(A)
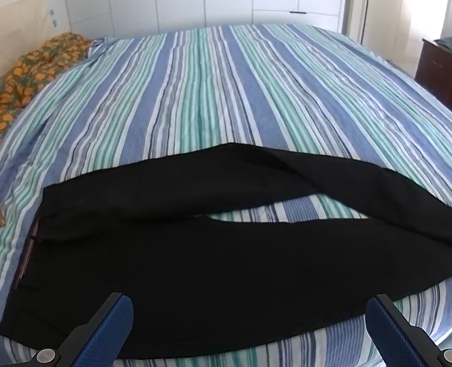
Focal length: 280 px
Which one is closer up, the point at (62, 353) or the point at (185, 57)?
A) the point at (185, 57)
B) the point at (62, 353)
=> B
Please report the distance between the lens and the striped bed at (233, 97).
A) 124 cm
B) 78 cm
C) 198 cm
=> B
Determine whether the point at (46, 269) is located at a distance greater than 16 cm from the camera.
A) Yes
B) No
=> A
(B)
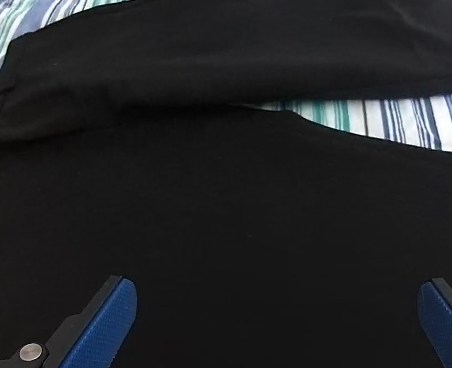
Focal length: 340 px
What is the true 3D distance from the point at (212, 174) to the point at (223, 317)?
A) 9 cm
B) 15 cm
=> A
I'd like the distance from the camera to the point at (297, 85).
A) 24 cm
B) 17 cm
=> A
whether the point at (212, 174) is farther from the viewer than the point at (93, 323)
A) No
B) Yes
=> B
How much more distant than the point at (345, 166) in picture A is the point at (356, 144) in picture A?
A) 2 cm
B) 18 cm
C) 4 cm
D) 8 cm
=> D
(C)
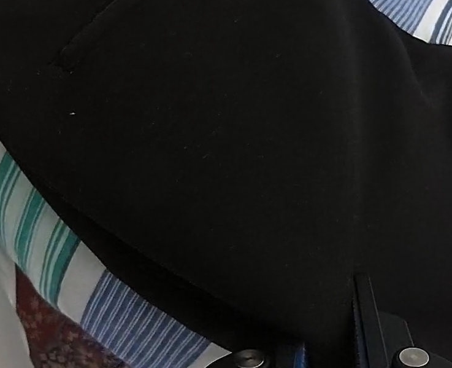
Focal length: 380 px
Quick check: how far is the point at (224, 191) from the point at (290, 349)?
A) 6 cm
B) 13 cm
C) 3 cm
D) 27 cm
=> A
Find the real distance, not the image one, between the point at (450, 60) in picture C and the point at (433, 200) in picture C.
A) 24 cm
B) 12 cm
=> B
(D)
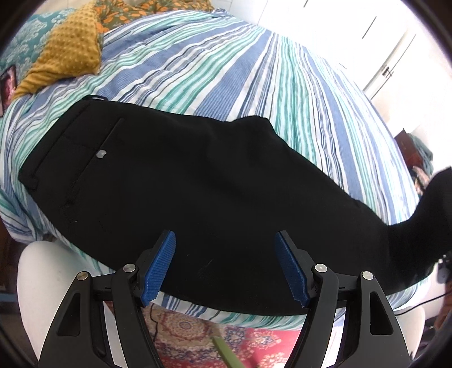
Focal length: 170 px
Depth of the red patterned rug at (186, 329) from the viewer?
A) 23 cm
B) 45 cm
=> B
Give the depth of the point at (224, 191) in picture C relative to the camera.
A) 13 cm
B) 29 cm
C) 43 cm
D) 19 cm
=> A
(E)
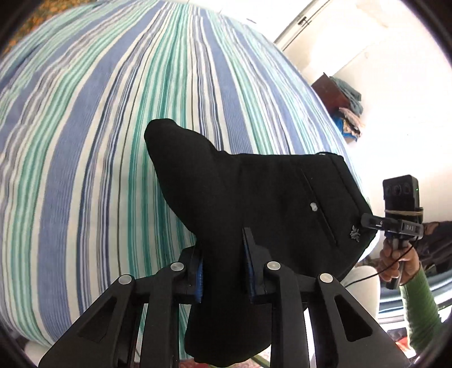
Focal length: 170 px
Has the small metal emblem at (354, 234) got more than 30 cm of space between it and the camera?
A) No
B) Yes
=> A
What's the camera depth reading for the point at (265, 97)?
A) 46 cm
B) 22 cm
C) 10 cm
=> A
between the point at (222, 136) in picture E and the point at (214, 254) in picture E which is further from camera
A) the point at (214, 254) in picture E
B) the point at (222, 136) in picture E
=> B
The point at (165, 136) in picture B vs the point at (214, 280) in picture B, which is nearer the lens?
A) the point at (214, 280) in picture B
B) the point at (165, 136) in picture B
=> A
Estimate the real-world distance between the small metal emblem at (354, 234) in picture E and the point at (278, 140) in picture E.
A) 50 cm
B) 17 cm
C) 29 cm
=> C
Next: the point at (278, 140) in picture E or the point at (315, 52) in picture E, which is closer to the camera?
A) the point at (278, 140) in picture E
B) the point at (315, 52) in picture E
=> A
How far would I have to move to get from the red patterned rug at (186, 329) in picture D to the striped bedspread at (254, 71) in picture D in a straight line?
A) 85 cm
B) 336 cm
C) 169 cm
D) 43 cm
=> A
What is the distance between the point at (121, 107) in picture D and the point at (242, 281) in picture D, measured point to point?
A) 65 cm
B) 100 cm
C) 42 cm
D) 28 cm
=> D
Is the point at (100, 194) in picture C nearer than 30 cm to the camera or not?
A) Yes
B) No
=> A
